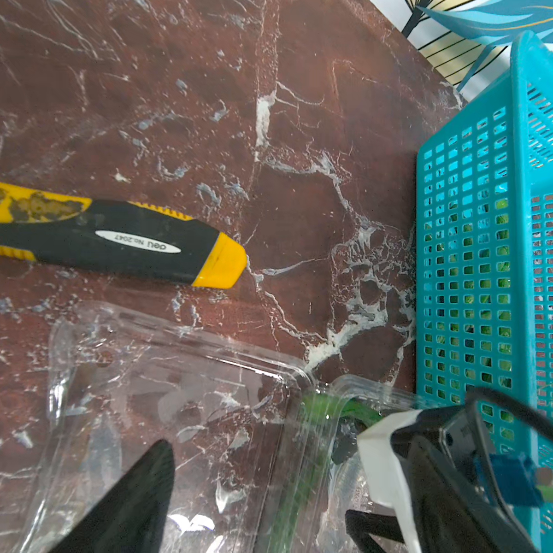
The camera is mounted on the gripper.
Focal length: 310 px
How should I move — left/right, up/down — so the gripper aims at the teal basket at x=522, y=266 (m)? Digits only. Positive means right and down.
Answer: [+0.154, -0.001]
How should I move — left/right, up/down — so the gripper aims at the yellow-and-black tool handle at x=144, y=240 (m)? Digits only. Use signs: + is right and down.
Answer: [-0.072, -0.033]
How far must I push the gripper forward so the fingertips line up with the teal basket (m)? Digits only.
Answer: 0.123
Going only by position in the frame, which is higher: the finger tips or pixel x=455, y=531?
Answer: the finger tips
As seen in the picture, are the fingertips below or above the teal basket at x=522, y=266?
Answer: below
